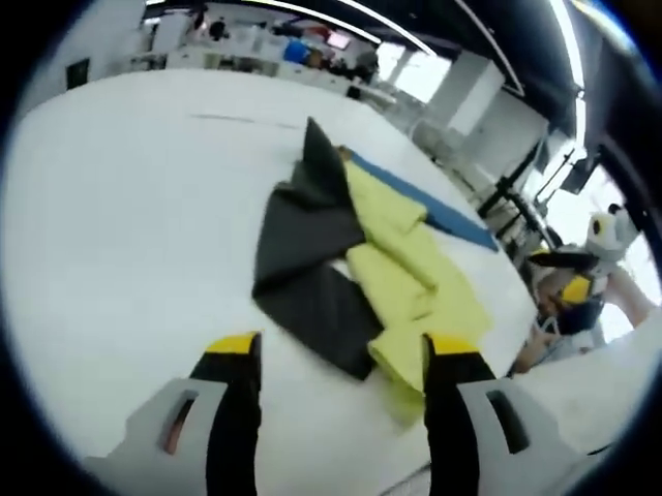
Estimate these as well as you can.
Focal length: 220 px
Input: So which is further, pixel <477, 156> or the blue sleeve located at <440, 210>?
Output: Pixel <477, 156>
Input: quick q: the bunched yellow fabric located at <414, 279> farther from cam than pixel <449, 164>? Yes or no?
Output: No
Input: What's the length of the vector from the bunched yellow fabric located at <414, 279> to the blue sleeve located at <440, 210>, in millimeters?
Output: ~260 millimeters
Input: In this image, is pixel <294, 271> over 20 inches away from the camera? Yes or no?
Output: No
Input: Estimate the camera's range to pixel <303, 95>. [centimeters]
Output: ~64.2 centimeters
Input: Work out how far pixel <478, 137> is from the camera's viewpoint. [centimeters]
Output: ~367.3 centimeters
